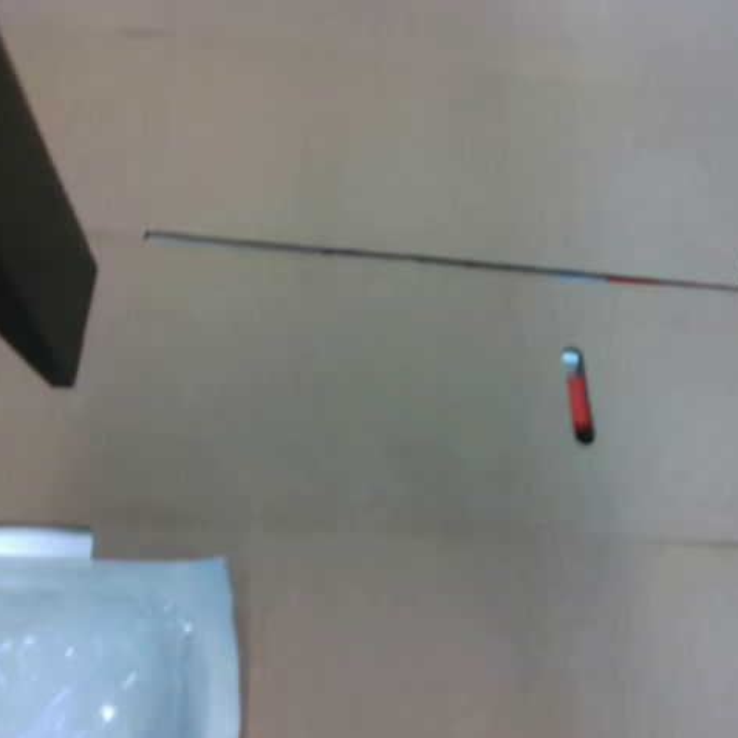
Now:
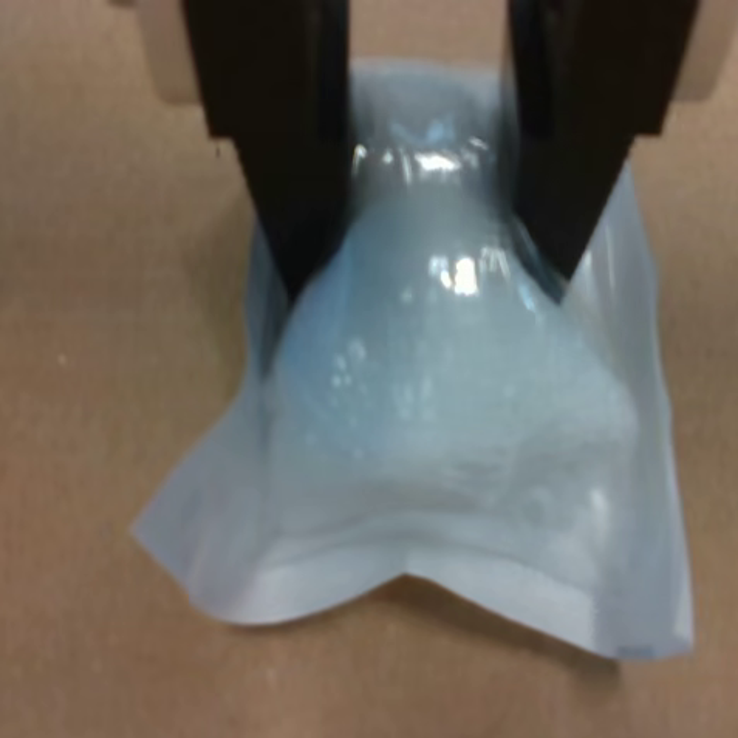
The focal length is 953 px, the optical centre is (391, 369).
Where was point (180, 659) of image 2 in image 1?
out of view
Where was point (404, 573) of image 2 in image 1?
out of view
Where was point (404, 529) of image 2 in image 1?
out of view
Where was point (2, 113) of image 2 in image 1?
out of view
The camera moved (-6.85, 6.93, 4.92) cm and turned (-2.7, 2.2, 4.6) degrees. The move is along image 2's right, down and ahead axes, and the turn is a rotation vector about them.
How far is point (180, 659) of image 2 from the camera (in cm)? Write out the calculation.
Same point in image 1: out of view, so can't triangulate
Depth by eye ≈ 10.4 cm
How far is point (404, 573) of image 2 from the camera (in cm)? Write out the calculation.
Same point in image 1: out of view, so can't triangulate
Depth by eye ≈ 10.7 cm
